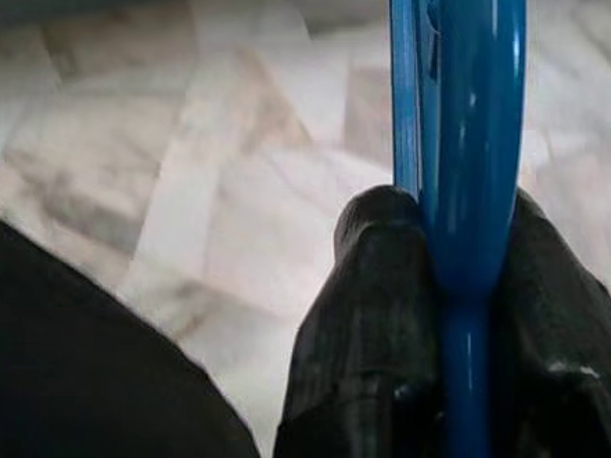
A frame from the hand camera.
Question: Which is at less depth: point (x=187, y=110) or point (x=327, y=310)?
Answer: The closer one is point (x=327, y=310).

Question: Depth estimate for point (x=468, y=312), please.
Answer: Looks like 65 mm.

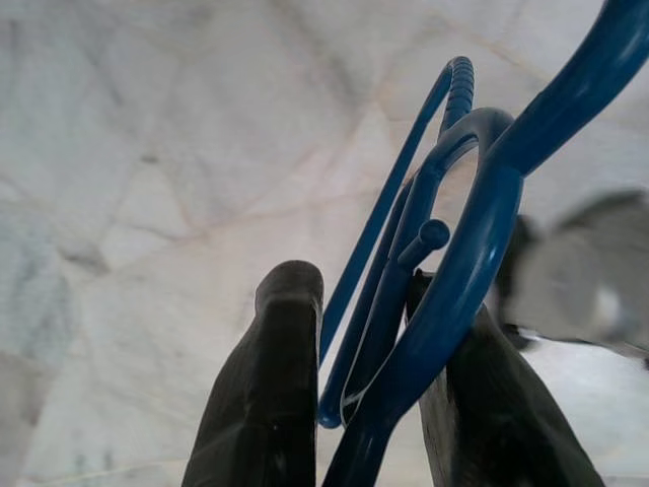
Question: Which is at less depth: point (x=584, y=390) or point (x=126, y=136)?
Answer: The closer one is point (x=584, y=390).

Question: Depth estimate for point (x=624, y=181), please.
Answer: Looks like 538 mm.

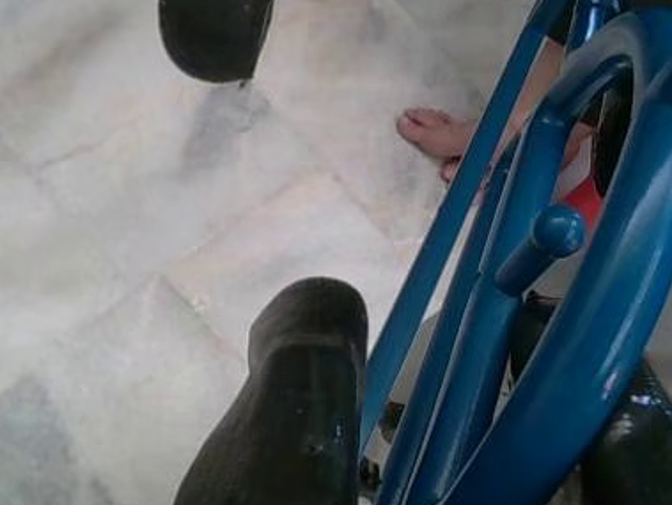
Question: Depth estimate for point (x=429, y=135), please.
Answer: Looks like 1041 mm.

